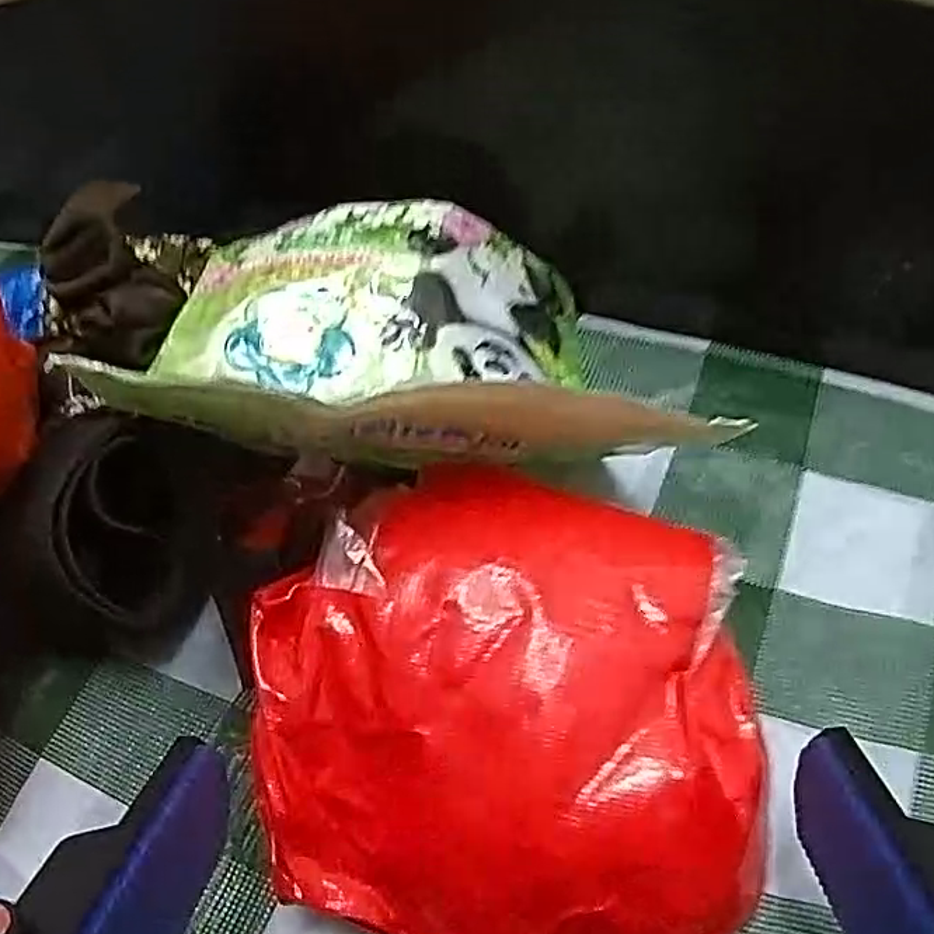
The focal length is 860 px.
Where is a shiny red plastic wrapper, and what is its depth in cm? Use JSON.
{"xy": [505, 732], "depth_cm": 10.8}
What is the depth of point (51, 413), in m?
0.15
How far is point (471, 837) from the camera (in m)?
0.11
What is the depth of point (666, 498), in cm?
17.4
